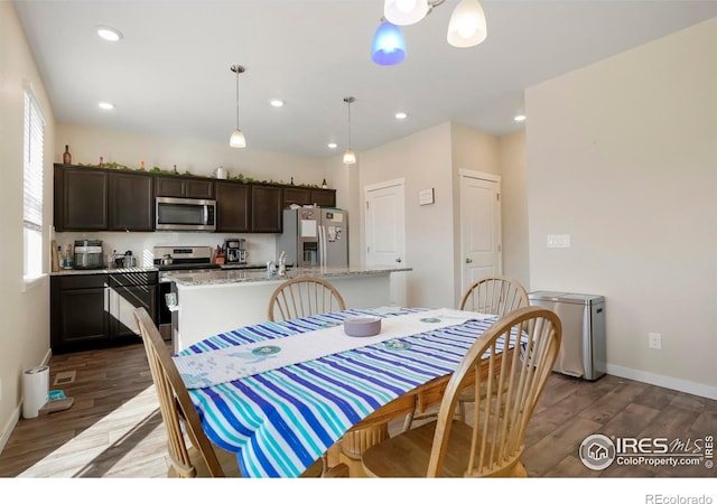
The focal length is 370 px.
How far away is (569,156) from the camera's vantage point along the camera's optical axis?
3.37 meters

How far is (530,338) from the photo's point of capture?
1025 mm

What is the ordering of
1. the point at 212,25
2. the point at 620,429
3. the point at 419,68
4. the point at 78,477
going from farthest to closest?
the point at 419,68, the point at 212,25, the point at 620,429, the point at 78,477

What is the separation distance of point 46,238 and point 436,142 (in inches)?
173

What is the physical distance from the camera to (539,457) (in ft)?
6.17

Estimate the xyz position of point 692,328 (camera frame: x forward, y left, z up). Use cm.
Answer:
(271, -242, -56)

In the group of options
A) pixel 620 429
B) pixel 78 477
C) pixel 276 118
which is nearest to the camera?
pixel 78 477

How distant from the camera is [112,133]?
4.75 meters

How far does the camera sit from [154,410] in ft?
8.32

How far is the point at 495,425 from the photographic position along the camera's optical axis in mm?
1021

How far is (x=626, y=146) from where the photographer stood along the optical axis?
302 centimetres

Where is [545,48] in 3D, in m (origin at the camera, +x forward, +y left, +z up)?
(2.94, -1.47, 1.60)

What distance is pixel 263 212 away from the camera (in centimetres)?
559

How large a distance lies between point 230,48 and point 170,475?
283cm

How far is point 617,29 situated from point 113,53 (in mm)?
3783

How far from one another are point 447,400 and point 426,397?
0.19m

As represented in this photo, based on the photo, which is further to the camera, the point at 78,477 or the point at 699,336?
the point at 699,336

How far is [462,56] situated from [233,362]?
2.92m

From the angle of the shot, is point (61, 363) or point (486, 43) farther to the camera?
point (61, 363)

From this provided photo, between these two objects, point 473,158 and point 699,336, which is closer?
point 699,336

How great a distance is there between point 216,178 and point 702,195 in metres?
5.14

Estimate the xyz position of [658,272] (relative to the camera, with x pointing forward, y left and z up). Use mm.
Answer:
(2865, -2296, -159)

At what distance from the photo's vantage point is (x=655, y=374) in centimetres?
288
